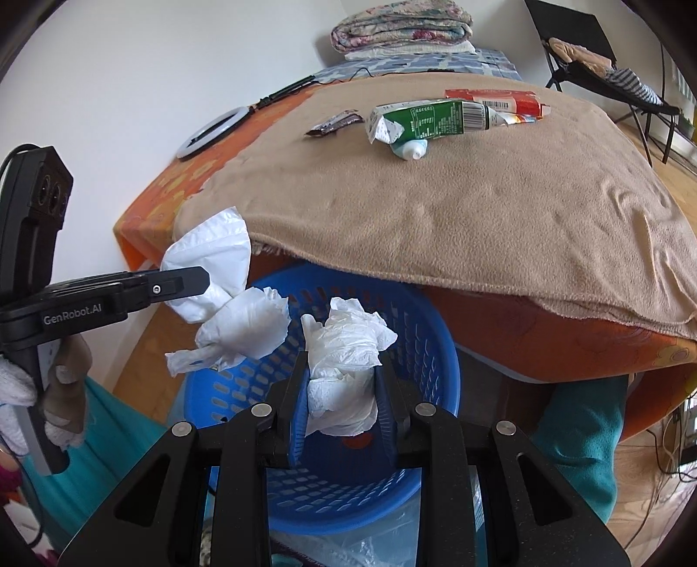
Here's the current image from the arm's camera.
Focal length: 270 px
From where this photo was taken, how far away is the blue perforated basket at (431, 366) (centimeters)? Approximately 20.9 cm.
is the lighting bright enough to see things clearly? yes, bright and clear
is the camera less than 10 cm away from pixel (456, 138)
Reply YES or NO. NO
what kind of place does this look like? a room in a home
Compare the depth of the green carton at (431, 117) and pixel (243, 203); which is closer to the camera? The green carton at (431, 117) is closest.
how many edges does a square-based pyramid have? 8 edges
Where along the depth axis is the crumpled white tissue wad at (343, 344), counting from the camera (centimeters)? Its depth is about 11.5 cm.
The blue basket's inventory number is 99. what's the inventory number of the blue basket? 99
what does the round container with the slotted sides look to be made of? It looks like plastic.
